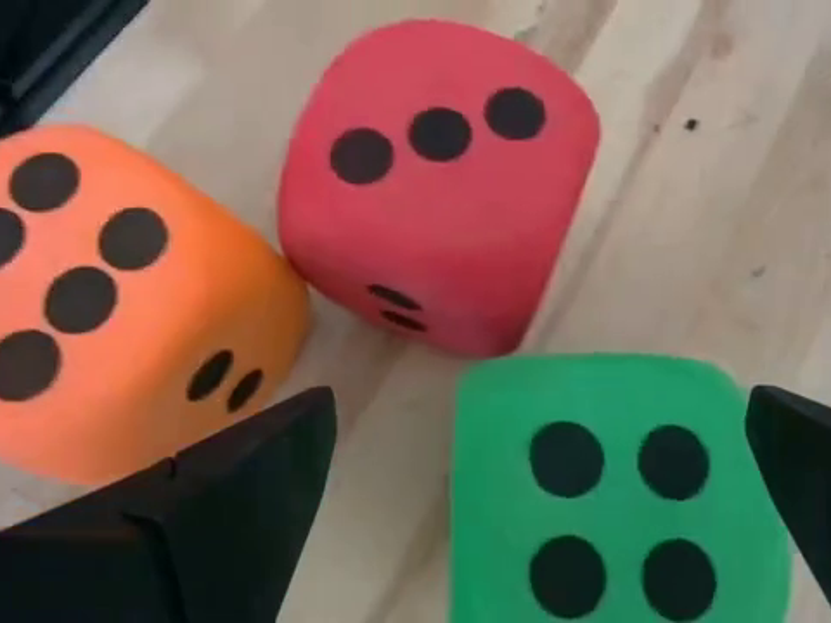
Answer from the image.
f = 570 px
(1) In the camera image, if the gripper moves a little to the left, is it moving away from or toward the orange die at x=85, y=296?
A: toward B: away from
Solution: A
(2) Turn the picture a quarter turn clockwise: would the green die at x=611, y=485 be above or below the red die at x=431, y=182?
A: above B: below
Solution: B
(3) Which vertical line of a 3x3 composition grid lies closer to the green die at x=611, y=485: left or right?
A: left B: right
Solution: B
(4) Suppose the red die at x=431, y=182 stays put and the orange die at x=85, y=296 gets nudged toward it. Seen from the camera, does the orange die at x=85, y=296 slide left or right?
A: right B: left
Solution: A
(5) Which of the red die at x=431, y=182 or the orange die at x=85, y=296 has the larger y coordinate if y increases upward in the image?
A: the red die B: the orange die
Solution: A
